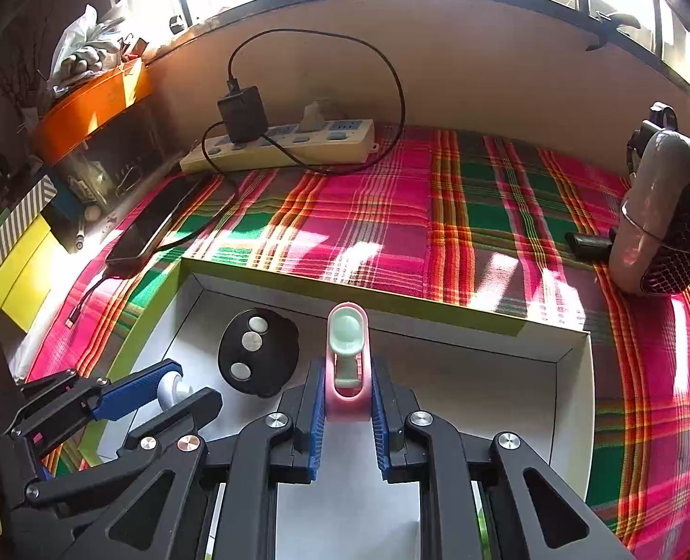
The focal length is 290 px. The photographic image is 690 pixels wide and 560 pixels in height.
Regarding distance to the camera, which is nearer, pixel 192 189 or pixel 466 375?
pixel 466 375

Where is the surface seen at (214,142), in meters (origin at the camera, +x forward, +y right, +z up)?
(0.346, -0.184, 0.197)

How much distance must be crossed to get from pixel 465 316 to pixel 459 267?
66mm

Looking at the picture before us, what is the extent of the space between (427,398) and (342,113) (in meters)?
0.362

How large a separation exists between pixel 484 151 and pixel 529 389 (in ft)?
0.903

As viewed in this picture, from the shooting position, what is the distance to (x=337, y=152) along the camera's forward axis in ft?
0.906

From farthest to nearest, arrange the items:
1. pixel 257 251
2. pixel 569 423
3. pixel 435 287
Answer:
pixel 257 251 → pixel 435 287 → pixel 569 423

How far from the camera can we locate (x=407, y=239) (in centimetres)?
20.4

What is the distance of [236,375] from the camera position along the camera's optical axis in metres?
0.131

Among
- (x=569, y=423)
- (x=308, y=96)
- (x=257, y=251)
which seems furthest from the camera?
(x=308, y=96)

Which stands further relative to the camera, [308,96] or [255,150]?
[308,96]

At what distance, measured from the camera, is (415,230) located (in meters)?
0.209

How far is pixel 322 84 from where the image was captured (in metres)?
0.327

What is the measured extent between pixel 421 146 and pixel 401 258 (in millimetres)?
184

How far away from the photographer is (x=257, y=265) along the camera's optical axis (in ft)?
0.654

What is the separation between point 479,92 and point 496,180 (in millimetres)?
145

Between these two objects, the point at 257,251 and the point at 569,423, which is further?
the point at 257,251

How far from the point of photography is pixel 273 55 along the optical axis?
302mm

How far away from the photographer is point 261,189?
0.279m

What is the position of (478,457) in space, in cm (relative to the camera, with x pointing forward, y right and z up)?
(6.2, 3.7, -4.9)

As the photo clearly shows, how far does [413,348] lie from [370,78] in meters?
0.340

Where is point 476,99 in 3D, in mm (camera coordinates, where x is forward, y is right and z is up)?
(288, 168, 233)

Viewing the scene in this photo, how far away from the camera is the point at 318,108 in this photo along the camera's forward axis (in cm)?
29.7
